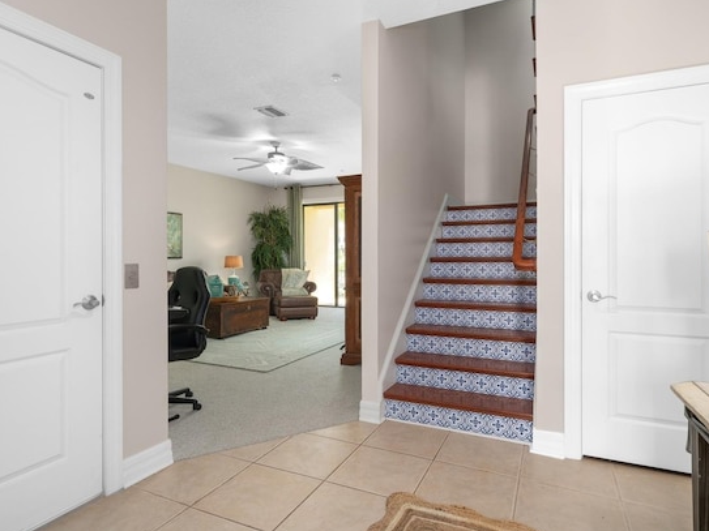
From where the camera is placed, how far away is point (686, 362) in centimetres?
218

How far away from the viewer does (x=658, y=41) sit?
2.17 metres

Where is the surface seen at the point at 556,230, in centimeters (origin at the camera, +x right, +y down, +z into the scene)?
(120, -21, 243)

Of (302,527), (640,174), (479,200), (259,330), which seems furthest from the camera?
(259,330)

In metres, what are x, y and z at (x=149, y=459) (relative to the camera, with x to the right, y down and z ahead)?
(-1.12, 1.06, 2.28)

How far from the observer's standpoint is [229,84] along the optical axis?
13.7 ft

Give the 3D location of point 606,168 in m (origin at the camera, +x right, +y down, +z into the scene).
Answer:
(1.43, -0.55, 2.32)

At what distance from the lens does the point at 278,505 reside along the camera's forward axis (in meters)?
1.99

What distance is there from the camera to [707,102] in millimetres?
2102

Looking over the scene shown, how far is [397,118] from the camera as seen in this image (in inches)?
129

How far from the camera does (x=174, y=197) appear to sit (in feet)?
24.9

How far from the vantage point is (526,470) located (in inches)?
89.6

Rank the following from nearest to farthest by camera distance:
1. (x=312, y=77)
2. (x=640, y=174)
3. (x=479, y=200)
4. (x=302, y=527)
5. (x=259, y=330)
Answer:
(x=302, y=527) → (x=640, y=174) → (x=312, y=77) → (x=479, y=200) → (x=259, y=330)

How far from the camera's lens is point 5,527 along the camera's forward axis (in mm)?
1720

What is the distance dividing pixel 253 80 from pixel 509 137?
3.22m

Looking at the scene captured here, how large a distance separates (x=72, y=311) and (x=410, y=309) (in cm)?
239

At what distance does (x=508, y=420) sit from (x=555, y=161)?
1.64 meters

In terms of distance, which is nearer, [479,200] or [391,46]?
[391,46]

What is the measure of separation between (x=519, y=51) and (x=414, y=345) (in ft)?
13.8

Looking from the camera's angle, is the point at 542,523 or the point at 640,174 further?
the point at 640,174

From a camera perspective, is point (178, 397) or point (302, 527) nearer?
point (302, 527)

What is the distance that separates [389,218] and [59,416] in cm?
231

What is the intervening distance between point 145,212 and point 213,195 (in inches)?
258
